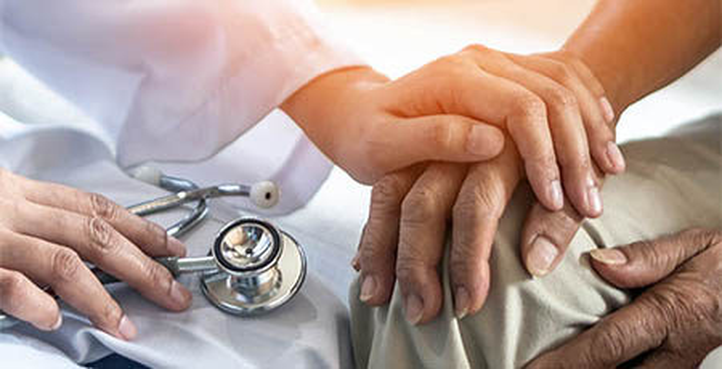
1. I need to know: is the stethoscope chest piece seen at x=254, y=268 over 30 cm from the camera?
Yes.
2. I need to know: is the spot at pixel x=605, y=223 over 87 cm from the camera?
No.
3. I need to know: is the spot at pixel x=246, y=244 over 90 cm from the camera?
No.
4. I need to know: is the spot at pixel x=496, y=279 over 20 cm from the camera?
Yes.
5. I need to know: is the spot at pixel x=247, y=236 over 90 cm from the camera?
No.
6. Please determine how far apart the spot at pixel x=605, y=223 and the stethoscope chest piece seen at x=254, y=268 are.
15.0 cm.
